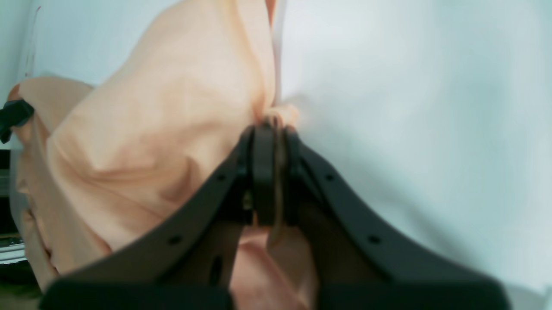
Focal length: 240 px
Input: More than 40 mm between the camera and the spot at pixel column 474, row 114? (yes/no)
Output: yes
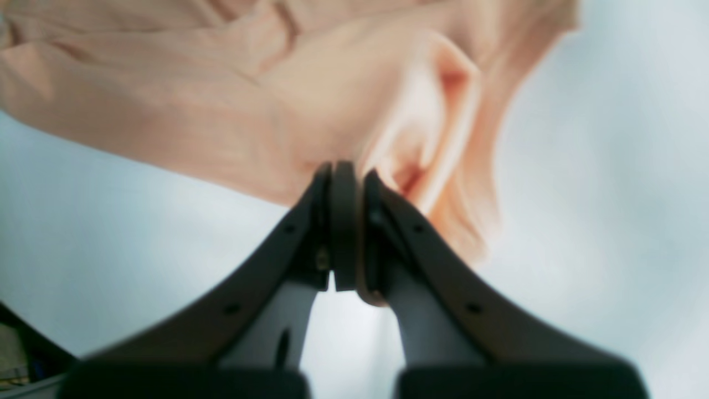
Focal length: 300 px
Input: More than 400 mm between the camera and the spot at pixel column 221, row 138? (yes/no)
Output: no
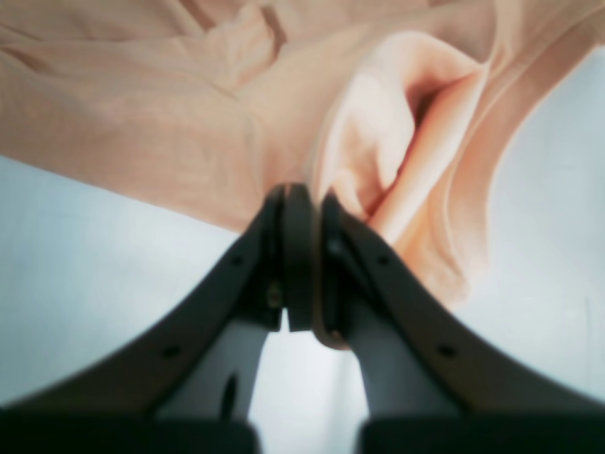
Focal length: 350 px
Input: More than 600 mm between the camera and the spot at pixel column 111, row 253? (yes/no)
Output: no
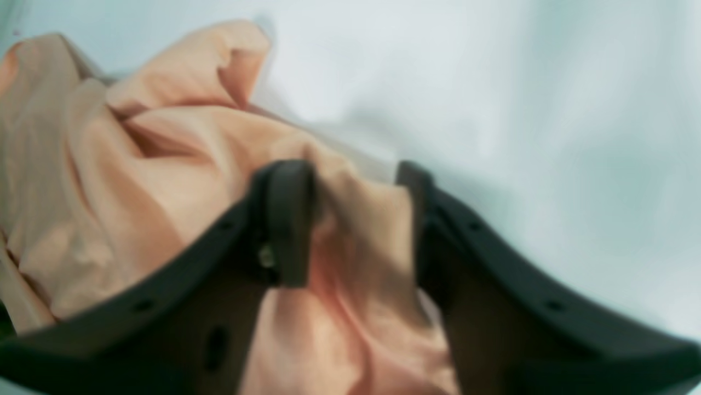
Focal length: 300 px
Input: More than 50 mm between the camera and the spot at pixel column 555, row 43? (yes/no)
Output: yes
